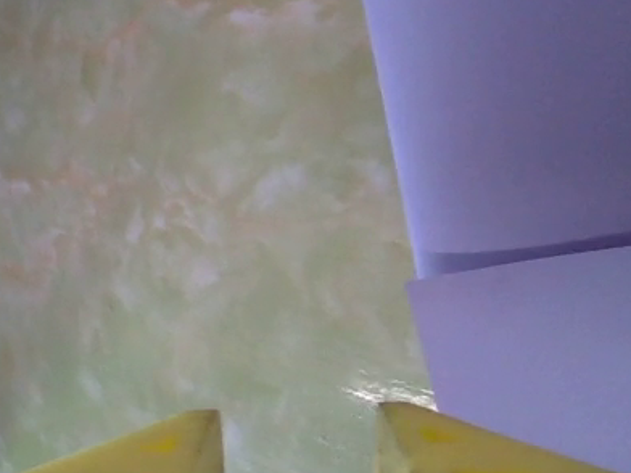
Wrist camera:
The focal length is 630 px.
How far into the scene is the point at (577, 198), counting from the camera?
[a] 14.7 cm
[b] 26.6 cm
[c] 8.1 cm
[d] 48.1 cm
a
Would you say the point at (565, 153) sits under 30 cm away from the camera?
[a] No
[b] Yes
b
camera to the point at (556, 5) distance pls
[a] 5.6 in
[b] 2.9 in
a
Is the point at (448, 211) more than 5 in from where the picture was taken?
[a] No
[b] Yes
b
